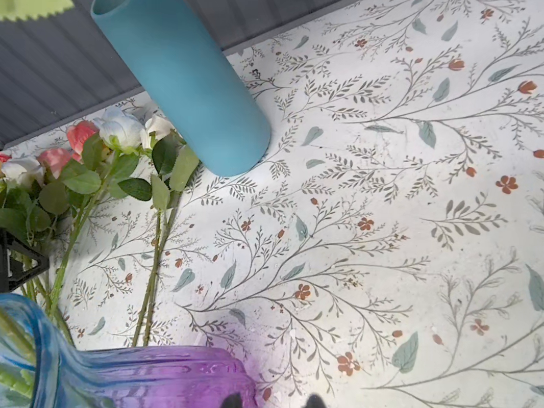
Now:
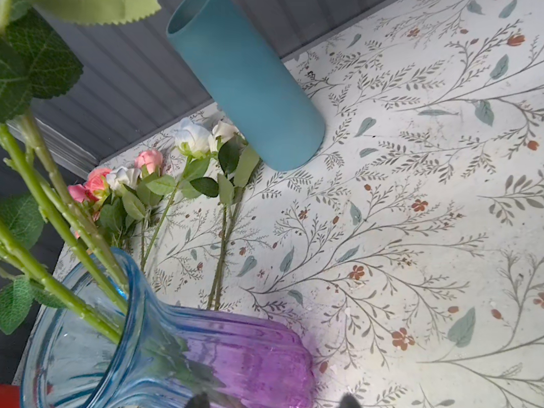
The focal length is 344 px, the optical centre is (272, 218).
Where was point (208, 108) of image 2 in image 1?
[140, 97]
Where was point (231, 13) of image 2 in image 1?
[171, 0]
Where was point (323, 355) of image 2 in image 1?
[266, 381]
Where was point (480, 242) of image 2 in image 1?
[423, 266]
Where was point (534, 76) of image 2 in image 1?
[472, 103]
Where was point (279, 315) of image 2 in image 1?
[219, 337]
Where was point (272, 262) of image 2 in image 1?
[212, 277]
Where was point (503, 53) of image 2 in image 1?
[445, 76]
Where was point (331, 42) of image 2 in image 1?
[277, 40]
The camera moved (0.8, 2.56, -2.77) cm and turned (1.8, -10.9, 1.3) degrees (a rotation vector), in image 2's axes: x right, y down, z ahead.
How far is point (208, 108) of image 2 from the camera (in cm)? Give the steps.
Same point in image 1: (140, 97)
Lens distortion: small, but non-square pixels can throw off triangulation
Depth ~ 69.3 cm
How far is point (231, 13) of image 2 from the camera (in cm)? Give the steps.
Same point in image 1: (171, 0)
Lens distortion: small, but non-square pixels can throw off triangulation
Depth ~ 33.9 cm
